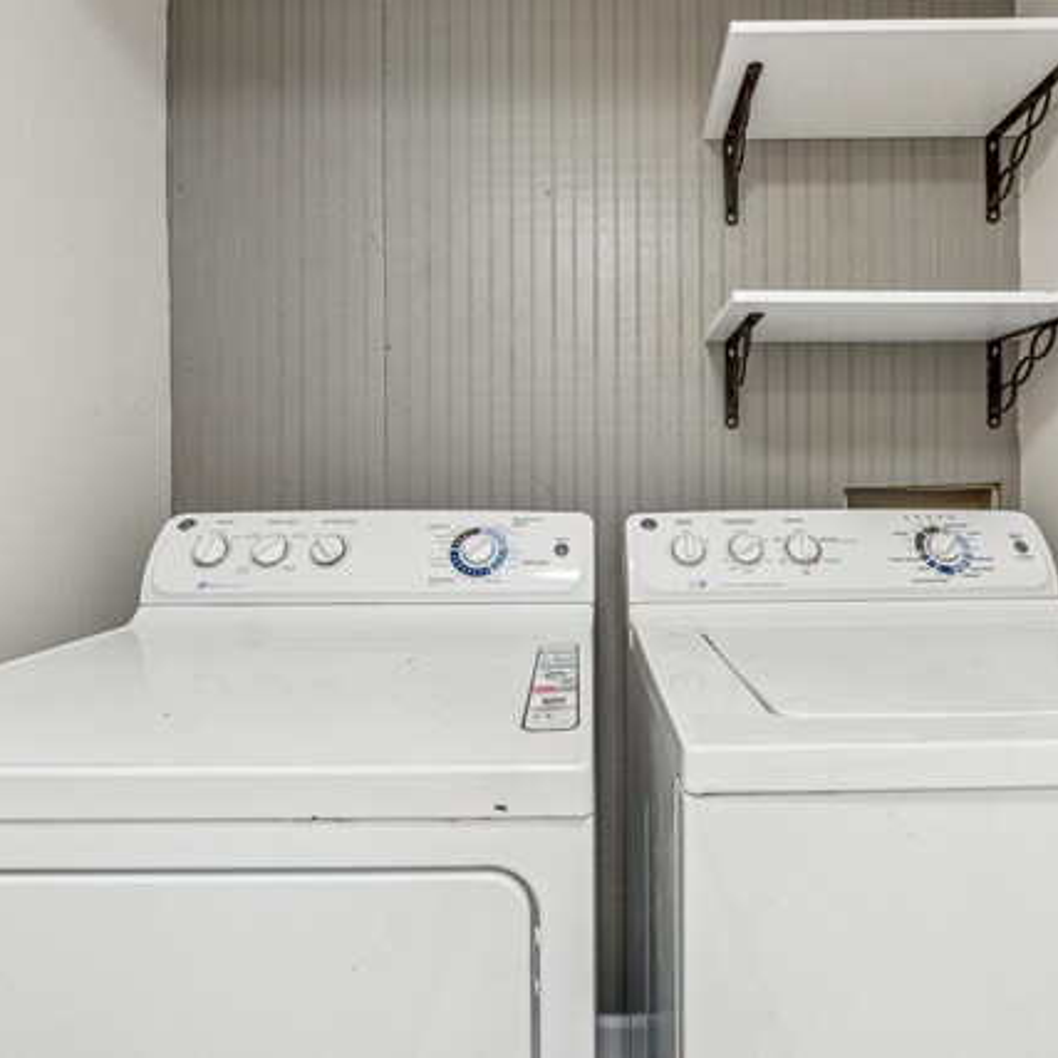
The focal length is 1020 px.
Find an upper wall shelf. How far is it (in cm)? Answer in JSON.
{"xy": [903, 83], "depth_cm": 142.5}
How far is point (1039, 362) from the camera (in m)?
1.547
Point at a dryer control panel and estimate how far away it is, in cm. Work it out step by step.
Location: (370, 556)
Endpoints: (152, 561), (588, 556)
Size in pixels = √((588 − 152)² + (561 − 556)²) = 436 px
True size ≈ 58.3 cm
Distance from the camera = focal length × true size / size in pixels = 1020 × 58.3 / 436 = 136.4 cm
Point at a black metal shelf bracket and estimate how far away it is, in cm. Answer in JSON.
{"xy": [1022, 142], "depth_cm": 152.1}
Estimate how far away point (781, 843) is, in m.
0.766
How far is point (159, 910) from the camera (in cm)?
76.3
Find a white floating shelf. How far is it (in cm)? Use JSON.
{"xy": [905, 315], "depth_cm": 140.1}
